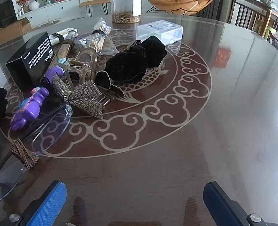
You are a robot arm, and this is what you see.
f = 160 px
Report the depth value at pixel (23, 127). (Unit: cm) ~16.2 cm
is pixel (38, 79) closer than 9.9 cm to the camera no
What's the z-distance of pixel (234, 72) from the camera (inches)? ~10.0 in
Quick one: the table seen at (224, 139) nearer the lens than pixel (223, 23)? yes
